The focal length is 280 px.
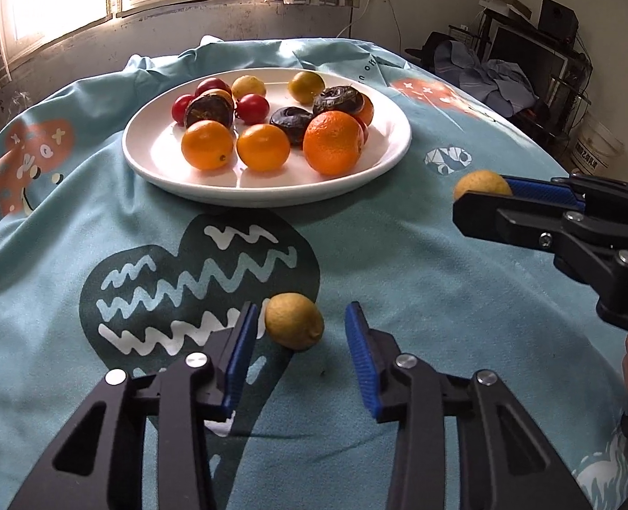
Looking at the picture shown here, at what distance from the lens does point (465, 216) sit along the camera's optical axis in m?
0.09

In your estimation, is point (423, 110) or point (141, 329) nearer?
point (141, 329)

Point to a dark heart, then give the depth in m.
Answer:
(192,276), 0.134 m

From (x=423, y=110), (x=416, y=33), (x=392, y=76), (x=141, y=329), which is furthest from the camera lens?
(x=416, y=33)

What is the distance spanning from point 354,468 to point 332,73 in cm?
42.9

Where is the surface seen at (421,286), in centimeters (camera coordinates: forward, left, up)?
(15.2, -6.2, -1.9)

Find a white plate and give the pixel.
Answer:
(156, 163)

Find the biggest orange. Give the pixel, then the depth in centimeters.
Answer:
[333,142], 16.8 centimeters

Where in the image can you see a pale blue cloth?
(52, 267)

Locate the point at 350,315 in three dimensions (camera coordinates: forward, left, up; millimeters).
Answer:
(114, -15, -25)

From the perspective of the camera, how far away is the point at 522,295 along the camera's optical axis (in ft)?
0.49

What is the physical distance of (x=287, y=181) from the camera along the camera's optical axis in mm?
189

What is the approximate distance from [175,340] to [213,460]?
6.3cm

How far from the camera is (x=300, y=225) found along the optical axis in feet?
0.57

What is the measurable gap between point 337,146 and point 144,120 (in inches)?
7.31

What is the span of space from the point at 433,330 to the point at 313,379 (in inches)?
2.72

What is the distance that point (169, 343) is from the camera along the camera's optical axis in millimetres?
121

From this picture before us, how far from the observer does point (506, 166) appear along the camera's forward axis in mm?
229

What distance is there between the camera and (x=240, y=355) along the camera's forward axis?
0.09m

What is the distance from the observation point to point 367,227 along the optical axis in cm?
17.3

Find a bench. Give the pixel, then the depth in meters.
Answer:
(457, 267), 0.159 meters

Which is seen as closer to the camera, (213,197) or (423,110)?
(213,197)
